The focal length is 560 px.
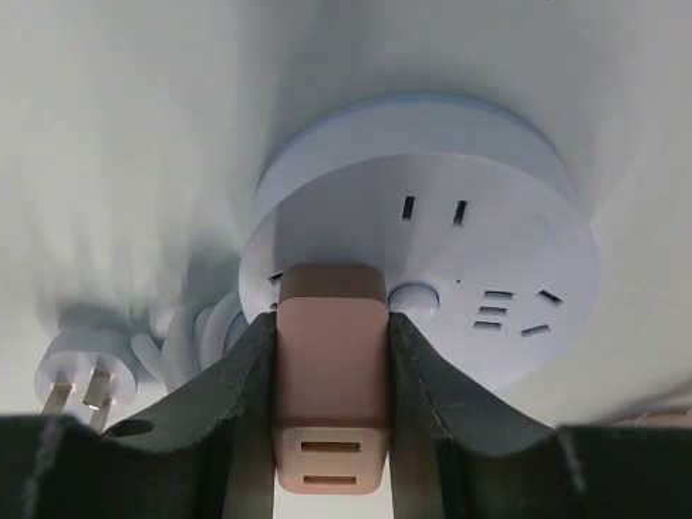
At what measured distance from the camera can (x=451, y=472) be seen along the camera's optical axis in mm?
64

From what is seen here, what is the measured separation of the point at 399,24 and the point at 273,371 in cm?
8.8

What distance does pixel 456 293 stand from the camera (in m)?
0.160

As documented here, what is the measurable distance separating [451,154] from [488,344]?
0.070 m

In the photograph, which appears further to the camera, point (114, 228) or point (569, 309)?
point (114, 228)

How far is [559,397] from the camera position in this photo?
250 mm

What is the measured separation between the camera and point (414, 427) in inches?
3.75

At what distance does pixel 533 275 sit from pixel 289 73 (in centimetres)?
8.6

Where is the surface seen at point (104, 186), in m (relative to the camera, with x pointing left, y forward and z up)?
(0.077, 0.175, 0.023)

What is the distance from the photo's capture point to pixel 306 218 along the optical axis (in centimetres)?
14.4

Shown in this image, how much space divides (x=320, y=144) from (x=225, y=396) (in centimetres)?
7.7

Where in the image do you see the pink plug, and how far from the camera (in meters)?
[331, 390], 0.122 meters

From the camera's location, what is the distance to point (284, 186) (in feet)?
0.472

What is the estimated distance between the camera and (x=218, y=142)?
162 mm

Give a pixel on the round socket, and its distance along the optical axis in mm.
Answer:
(471, 233), 146 mm

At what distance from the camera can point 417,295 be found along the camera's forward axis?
6.21 inches

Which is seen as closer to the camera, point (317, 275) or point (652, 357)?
point (317, 275)

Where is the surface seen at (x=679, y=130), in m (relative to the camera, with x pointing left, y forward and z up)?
(-0.092, 0.155, 0.036)
